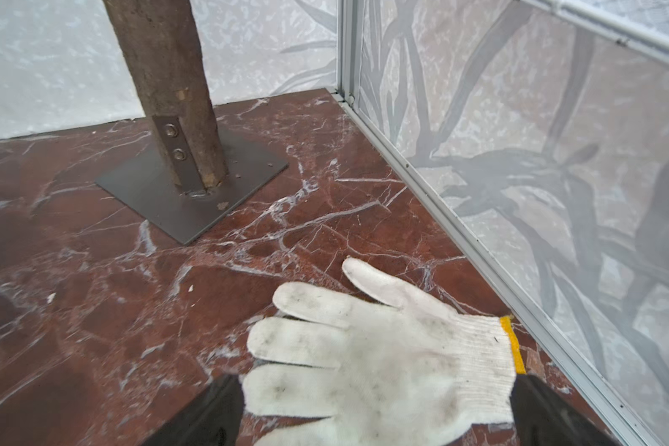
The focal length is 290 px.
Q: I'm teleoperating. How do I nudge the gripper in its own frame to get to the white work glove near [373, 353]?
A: Left 2 mm; down 96 mm; forward 94 mm
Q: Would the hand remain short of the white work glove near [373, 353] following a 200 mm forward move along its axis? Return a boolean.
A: False
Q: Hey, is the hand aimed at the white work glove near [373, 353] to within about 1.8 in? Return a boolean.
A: False
